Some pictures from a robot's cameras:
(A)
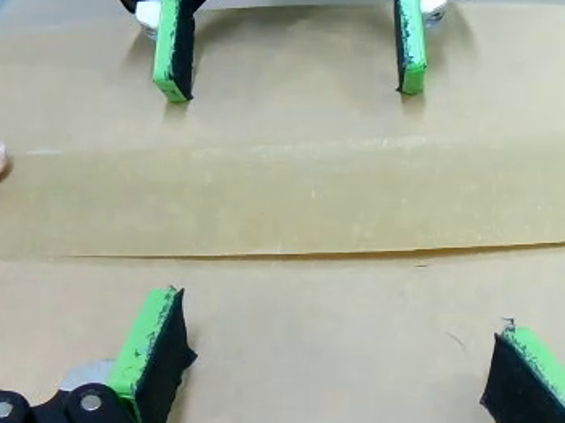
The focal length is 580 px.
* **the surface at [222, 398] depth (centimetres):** 14.6
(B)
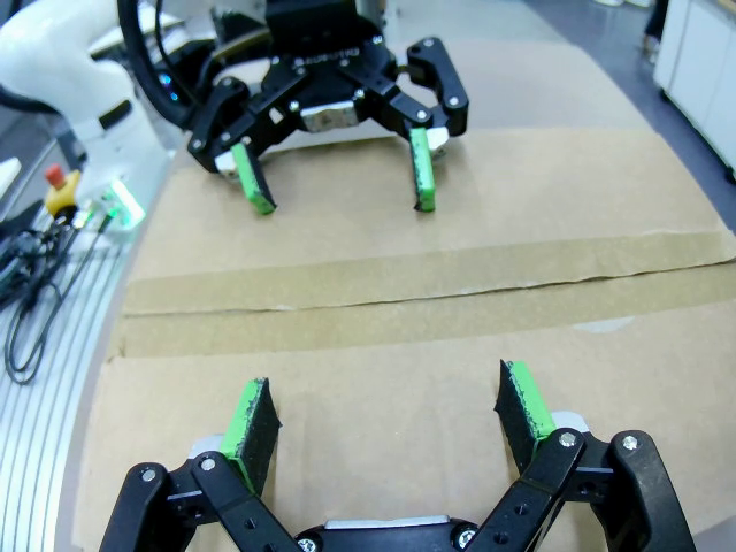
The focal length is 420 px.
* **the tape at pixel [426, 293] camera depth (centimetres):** 18.4
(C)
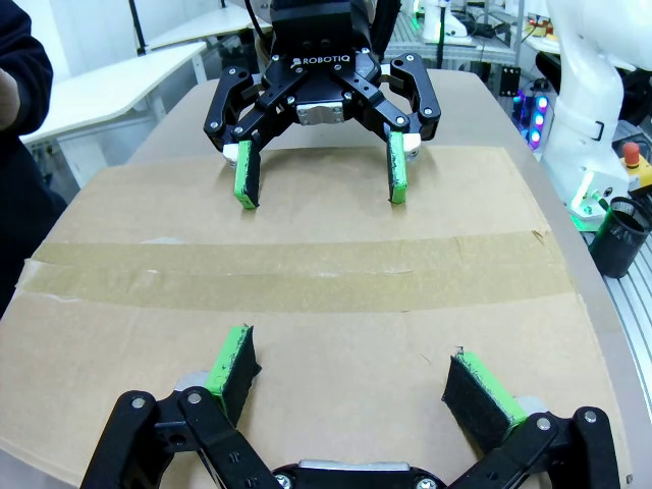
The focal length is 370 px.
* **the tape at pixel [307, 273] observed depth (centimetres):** 18.3
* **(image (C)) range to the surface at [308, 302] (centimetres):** 17.1
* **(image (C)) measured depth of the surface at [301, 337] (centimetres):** 15.9
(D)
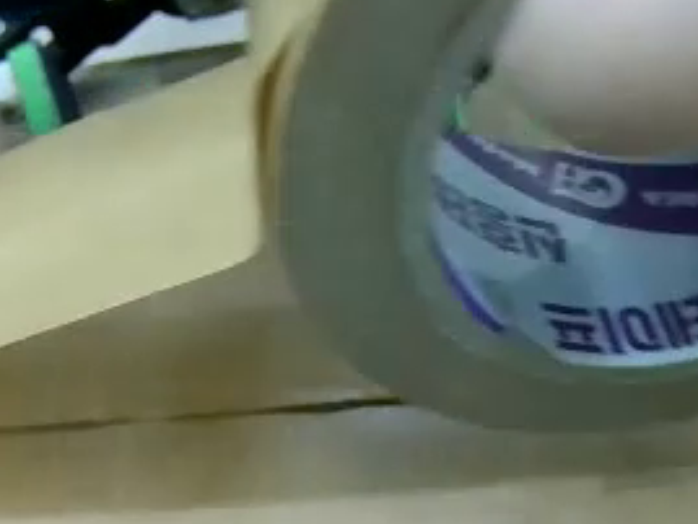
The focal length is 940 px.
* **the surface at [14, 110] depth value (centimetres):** 25.5
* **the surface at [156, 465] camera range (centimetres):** 17.1
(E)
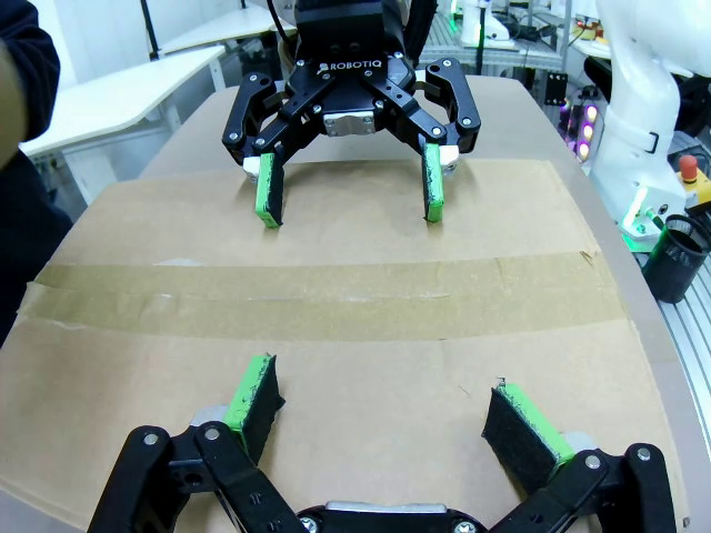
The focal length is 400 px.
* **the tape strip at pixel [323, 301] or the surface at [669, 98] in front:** tape strip at pixel [323, 301]
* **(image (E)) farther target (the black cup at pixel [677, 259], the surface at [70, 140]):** surface at [70, 140]
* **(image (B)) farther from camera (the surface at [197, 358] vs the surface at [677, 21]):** surface at [677, 21]
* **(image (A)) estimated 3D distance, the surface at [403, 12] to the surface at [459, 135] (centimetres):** 5.1
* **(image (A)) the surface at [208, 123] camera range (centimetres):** 21.7
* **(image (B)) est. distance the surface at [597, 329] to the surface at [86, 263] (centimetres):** 68.2
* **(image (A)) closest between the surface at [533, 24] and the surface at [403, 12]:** surface at [403, 12]
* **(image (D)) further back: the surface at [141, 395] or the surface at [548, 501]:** surface at [141, 395]
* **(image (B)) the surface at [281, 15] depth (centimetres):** 18.4
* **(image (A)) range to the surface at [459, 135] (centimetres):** 19.8
